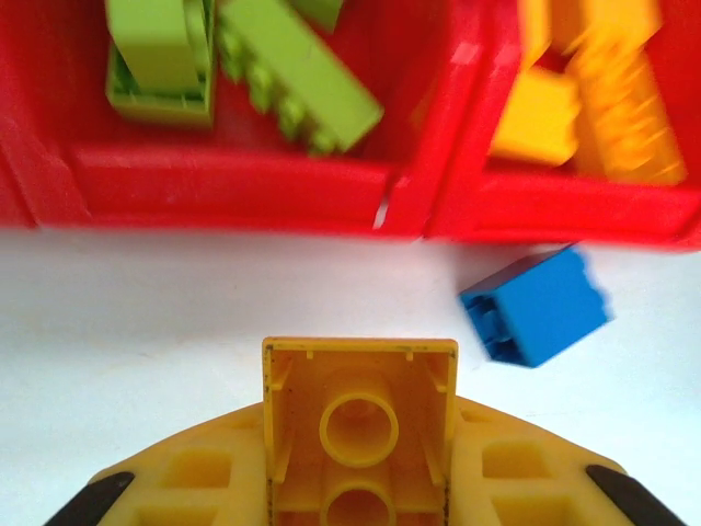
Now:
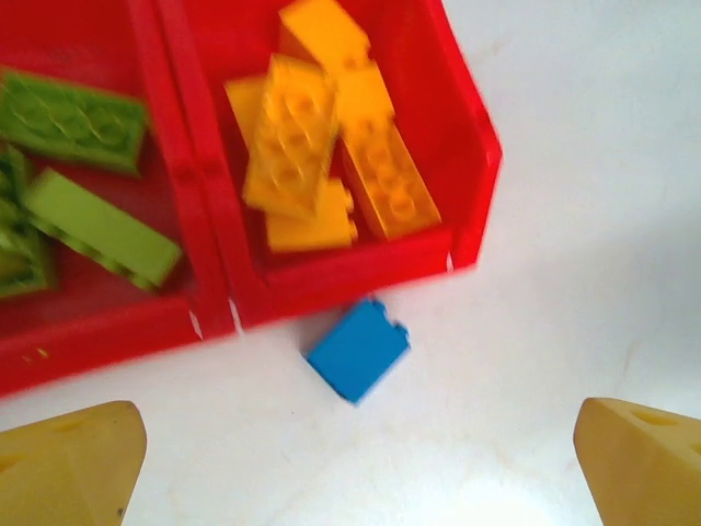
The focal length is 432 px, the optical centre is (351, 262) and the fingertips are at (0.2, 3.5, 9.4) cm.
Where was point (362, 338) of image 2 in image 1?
[556, 291]
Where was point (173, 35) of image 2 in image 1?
out of view
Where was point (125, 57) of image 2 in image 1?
out of view
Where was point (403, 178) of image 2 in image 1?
[641, 119]
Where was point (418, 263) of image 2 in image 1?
[645, 222]
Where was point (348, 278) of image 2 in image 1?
[562, 211]
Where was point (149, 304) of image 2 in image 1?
[345, 164]
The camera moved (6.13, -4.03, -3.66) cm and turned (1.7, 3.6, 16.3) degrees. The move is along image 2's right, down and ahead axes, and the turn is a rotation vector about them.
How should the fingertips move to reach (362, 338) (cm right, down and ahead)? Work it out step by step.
Same point in image 1: (556, 291)
Lens distortion: small
With the camera's turn undone = (556, 291) rotated by (-1.7, -3.6, -16.3) degrees = (526, 249)
Disparity in x = 526 - 362 = 164 px
Pixels from centre = 526 - 351 = 175 px
Depth = (focal length × move right - pixels from centre × move ahead) / disparity = (432 × 6.13 - 175 × (-3.66)) / 164 = (2648.16 - (-640.5)) / 164 = 3288.66 / 164 = 20.1 cm
Right of the camera = (x - centre x) × depth / focal length = (362 - 351) × 20.1 / 432 = 0.5 cm
Down from the camera = (y - centre y) × depth / focal length = (338 - 262) × 20.1 / 432 = 3.5 cm
From the fingertips = (right, down, depth) - fingertips = (0.5, 3.5, 20.1) - (0.2, 3.5, 9.4) = (0.3, 0.0, 10.7) cm
Between the fingers? no
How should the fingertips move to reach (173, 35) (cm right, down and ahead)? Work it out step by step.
Same point in image 1: out of view, so can't triangulate
Estimated depth ≈ 16.0 cm
Right of the camera = (x - centre x) × depth / focal length = (173 - 351) × 16.0 / 432 = -6.6 cm
Down from the camera = (y - centre y) × depth / focal length = (35 - 262) × 16.0 / 432 = -8.4 cm
From the fingertips = (right, down, depth) - fingertips = (-6.6, -8.4, 16.0) - (0.2, 3.5, 9.4) = (-6.8, -11.9, 6.6) cm
Between the fingers? no
